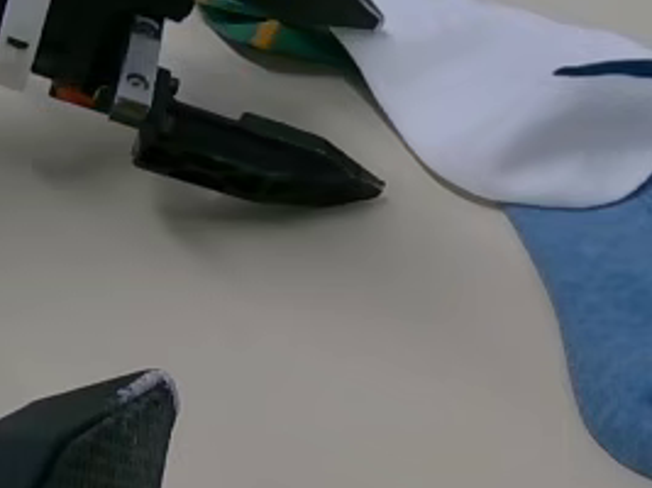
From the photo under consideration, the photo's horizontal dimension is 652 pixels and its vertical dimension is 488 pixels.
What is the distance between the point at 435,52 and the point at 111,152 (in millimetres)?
122

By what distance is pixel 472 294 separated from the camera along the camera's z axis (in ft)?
0.895

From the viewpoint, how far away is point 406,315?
26.5 centimetres

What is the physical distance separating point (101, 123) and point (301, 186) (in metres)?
0.083

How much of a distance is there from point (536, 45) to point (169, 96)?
0.462ft

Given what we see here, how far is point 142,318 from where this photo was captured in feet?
0.854

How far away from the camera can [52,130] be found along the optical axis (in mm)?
328

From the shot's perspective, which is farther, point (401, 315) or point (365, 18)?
point (365, 18)

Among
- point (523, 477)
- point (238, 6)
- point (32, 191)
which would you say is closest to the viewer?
point (523, 477)

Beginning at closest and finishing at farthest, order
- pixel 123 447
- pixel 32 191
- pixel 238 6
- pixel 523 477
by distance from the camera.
1. pixel 123 447
2. pixel 523 477
3. pixel 32 191
4. pixel 238 6

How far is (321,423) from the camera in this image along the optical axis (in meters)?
0.233

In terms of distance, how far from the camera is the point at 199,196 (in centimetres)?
30.4

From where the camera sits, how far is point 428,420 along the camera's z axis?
0.235 meters

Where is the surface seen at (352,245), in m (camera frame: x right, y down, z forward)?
(0.008, 0.001, 0.289)

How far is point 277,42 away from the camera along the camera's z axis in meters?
0.367

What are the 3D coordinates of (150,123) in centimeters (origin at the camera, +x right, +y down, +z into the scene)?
(-4.8, -3.3, 27.2)

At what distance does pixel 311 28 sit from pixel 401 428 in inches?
7.10

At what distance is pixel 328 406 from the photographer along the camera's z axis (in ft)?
0.778

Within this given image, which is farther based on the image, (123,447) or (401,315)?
(401,315)

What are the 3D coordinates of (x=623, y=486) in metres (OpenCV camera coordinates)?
(0.071, 0.058, 0.220)

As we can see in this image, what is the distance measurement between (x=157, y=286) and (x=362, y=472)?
0.085 meters

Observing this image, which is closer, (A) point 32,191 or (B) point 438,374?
(B) point 438,374

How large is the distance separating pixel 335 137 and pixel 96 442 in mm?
261
